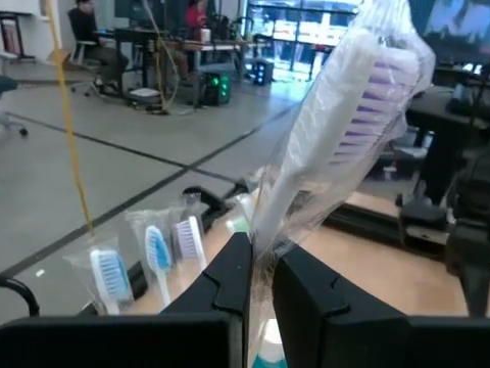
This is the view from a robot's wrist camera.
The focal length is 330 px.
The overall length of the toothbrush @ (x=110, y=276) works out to 3 cm.
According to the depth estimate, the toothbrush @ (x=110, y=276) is 18 cm from the camera.
